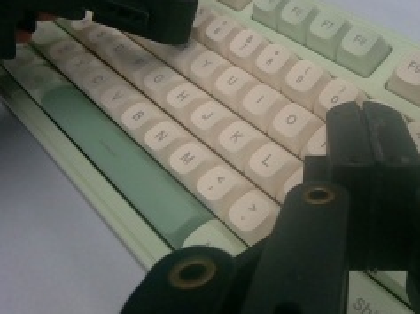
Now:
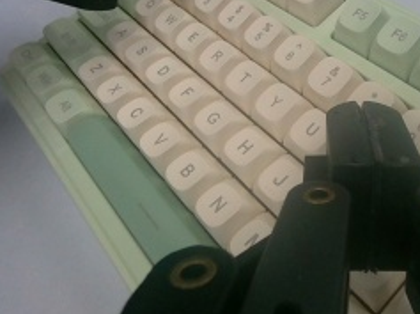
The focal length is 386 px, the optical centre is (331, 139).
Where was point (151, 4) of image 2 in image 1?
hidden
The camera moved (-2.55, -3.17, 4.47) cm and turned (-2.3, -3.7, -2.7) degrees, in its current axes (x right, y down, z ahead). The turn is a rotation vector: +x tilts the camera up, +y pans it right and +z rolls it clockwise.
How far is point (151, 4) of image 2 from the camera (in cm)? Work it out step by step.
Same point in image 1: hidden, so can't triangulate
Depth by eye: about 18.0 cm
